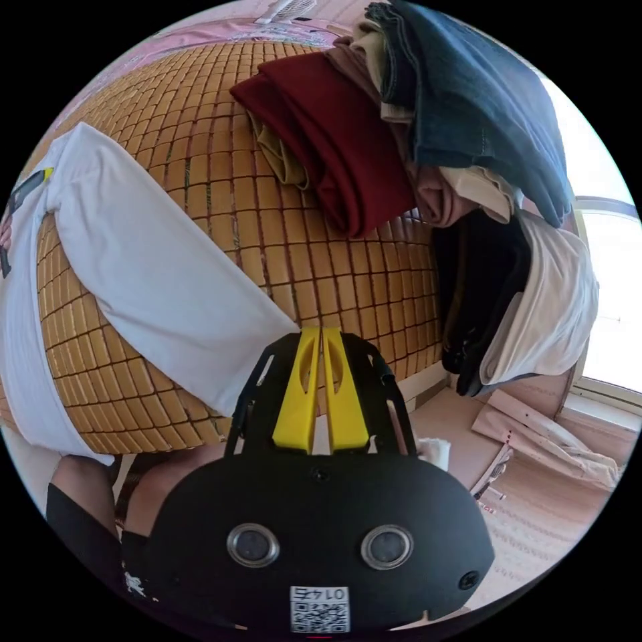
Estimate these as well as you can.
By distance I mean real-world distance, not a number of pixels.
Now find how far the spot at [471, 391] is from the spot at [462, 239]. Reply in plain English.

approx 21.4 cm

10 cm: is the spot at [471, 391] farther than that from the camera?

Yep

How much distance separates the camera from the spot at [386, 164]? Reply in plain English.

Approximately 14.0 cm.

